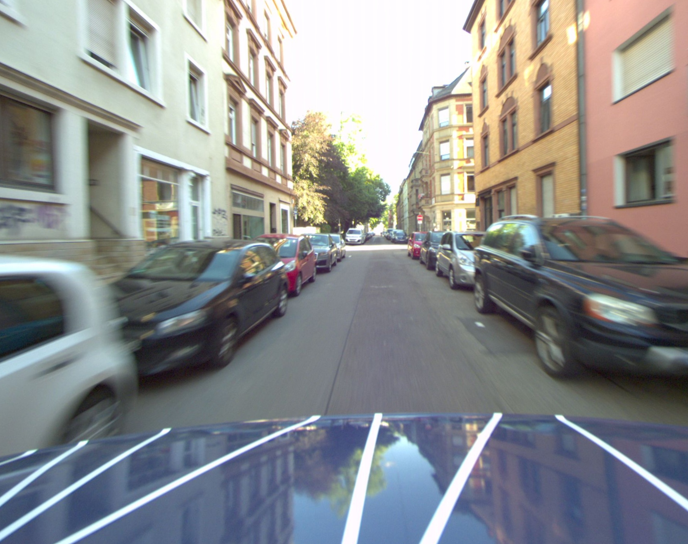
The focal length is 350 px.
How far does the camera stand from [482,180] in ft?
64.5

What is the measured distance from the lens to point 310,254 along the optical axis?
1107cm

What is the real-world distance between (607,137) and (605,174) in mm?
965

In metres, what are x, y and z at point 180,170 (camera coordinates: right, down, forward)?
(-4.68, -2.98, 10.58)

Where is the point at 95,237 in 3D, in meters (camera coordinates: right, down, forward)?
(-5.57, -0.83, 8.65)

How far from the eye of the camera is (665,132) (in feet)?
21.6

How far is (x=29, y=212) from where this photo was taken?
638 cm

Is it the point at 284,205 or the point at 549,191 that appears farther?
the point at 284,205

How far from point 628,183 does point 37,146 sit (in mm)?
12964

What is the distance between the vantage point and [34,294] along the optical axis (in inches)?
94.3

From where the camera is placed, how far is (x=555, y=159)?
1132 cm

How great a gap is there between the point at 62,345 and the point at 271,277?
12.9ft

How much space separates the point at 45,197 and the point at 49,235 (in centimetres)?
72

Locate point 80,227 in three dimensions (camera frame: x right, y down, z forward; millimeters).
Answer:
(-5006, -896, 7322)

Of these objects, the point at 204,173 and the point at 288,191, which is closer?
the point at 204,173

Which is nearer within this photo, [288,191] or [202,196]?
[202,196]

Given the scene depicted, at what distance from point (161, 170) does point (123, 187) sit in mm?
1839

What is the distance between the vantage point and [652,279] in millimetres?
3599

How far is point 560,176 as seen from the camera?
1105cm

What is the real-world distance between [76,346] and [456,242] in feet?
28.1

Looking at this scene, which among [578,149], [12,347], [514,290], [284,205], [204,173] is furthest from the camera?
[284,205]

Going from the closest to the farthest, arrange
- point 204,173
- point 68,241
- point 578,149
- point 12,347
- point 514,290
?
1. point 12,347
2. point 514,290
3. point 68,241
4. point 578,149
5. point 204,173

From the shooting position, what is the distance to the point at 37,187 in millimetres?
6820
